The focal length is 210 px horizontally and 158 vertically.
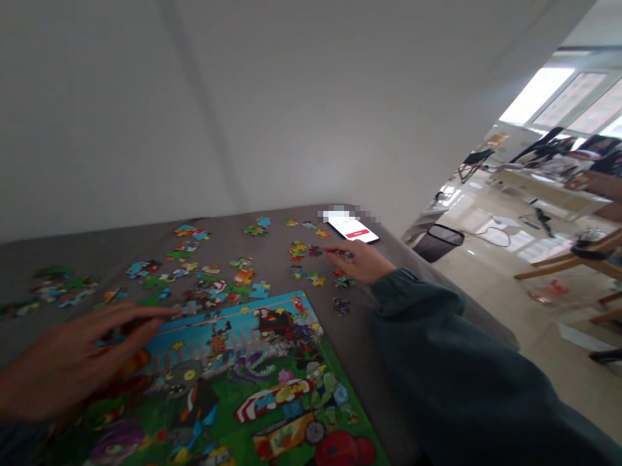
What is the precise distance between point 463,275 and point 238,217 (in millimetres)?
1855

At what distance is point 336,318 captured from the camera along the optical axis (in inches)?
11.99

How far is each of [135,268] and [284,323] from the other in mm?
250

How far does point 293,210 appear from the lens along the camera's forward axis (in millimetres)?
542

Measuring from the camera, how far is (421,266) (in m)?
0.424

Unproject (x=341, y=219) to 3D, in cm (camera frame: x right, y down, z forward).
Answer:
(7.6, -4.5, 50.7)

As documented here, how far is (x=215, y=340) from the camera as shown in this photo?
0.258m

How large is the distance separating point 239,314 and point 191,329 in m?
0.058

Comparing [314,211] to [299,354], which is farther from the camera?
[314,211]

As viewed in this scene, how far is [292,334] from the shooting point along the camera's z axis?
27.5 centimetres

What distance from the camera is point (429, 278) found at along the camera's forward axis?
387 millimetres

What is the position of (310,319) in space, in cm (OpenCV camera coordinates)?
(0.0, 16.5, 29.5)

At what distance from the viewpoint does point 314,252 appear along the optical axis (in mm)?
405

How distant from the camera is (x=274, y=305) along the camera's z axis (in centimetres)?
30.8

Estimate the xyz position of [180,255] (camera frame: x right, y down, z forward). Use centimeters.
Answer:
(-21.8, 5.0, 36.1)

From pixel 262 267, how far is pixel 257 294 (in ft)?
0.208

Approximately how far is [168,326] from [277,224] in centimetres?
29.0

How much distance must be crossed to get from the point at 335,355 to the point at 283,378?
6.8 cm

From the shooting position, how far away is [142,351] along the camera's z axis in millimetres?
241
